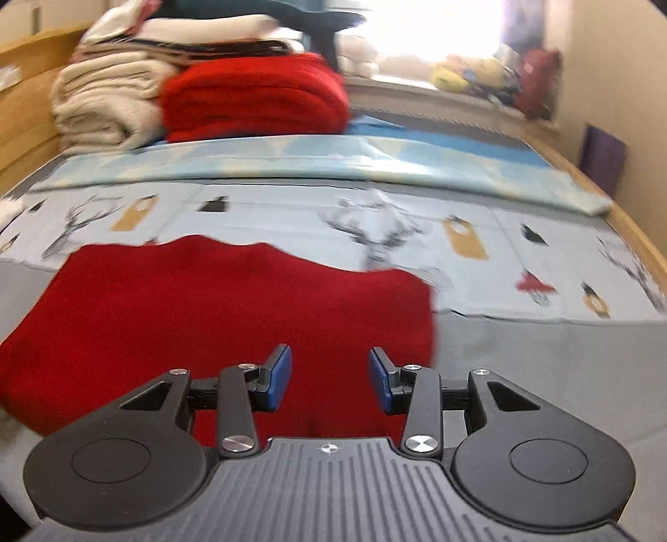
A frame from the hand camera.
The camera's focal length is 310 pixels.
Query: Based on this photo, what's the distance between the dark red knitted garment at (217, 317) and the folded light blue patterned cloth at (334, 163) (mm)?
Result: 476
Query: Based on this photo, what's the distance between the surface at (389, 38) and the surface at (429, 67) (mm)?
Result: 392
Query: Based on this photo, what's the distance between the surface at (480, 122) and the surface at (105, 180) (mm)?
Result: 1405
Query: Based on this photo, what's the distance between the surface at (236, 111) and the surface at (377, 162) (mm)?
Result: 431
Query: What's the camera's distance to the dark red knitted garment at (217, 317) (mm)?
Result: 324
Query: How far does the camera sit from the surface at (453, 135) (mm)?
Result: 973
